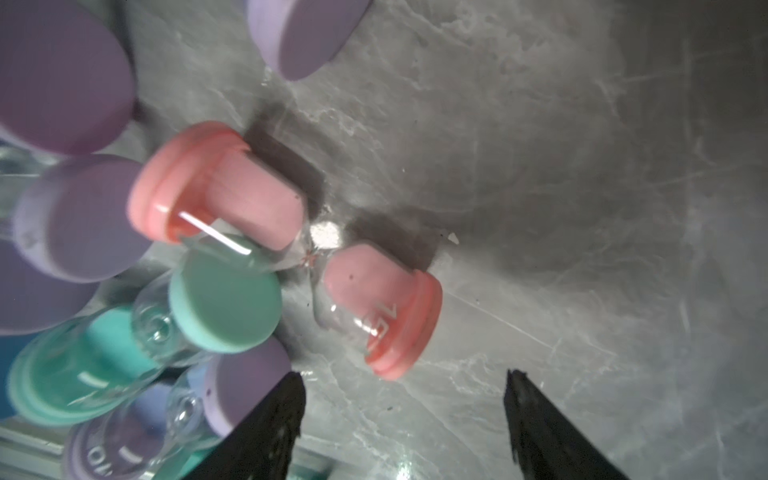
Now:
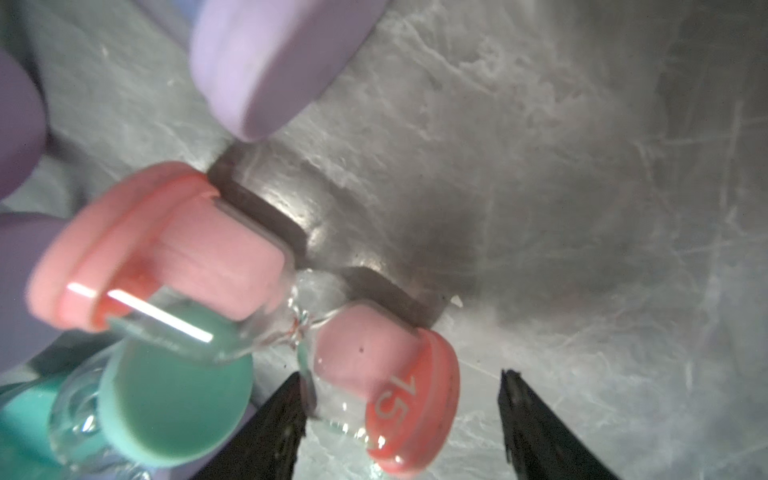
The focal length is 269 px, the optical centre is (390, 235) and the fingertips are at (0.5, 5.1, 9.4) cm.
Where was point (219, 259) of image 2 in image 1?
[251, 195]
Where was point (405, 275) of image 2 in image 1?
[407, 214]
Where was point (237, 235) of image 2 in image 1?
[263, 179]
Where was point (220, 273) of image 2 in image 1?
[252, 206]
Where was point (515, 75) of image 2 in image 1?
[487, 30]
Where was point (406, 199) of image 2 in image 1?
[404, 143]
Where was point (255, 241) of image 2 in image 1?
[277, 184]
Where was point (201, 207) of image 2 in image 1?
[237, 156]
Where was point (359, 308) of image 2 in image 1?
[359, 246]
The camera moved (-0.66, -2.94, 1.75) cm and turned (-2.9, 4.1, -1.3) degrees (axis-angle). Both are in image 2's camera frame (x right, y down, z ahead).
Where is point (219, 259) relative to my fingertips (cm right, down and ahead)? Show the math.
In image 1: (251, 195)
Lens distortion: small
With the camera's turn undone = (251, 195) rotated by (2.9, -4.1, 1.3) degrees = (225, 175)
Parallax in y = 175 - 259 = -84 px
Pixels from centre = 175 - 235 = -60 px
Depth = (focal length * move down - pixels from centre * move ahead) / parallax = (269 * (-2.94) - (-60) * 1.75) / (-84) = (-790.86 - (-105)) / (-84) = -685.86 / (-84) = 8.2 cm
Right of the camera = (x - centre x) * depth / focal length = (219 - 390) * 8.2 / 269 = -5.2 cm
Down from the camera = (y - centre y) * depth / focal length = (259 - 235) * 8.2 / 269 = 0.7 cm
From the fingertips = (right, down, depth) - fingertips = (-5.2, 0.7, 8.2) - (0.5, 5.1, 9.4) = (-5.7, -4.4, -1.2) cm
Is that point where the fingertips would close? no
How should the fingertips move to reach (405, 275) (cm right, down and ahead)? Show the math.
In image 1: (407, 214)
Lens distortion: small
With the camera's turn undone = (407, 214) rotated by (2.9, -4.1, 1.3) degrees = (388, 200)
Parallax in y = 200 - 275 = -75 px
Pixels from centre = 200 - 235 = -35 px
Depth = (focal length * move down - pixels from centre * move ahead) / parallax = (269 * (-2.94) - (-35) * 1.75) / (-75) = (-790.86 - (-61.25)) / (-75) = -729.61 / (-75) = 9.7 cm
Right of the camera = (x - centre x) * depth / focal length = (405 - 390) * 9.7 / 269 = 0.5 cm
Down from the camera = (y - centre y) * depth / focal length = (275 - 235) * 9.7 / 269 = 1.4 cm
From the fingertips = (right, down, depth) - fingertips = (0.5, 1.4, 9.7) - (0.5, 5.1, 9.4) = (0.0, -3.7, 0.3) cm
Is that point where the fingertips would close? no
